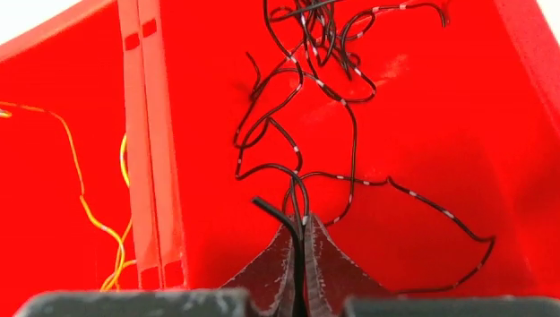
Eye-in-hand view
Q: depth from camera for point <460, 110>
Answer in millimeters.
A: About 174 mm from the camera.
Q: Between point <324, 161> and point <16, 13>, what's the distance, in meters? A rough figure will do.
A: My estimate is 0.30 m.
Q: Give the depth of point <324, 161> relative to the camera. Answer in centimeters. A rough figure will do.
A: Around 20 cm.
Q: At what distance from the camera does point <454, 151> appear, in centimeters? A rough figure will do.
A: 17 cm, roughly.
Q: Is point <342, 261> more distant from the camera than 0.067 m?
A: yes
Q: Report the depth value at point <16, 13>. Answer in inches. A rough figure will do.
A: It's 13 in away.
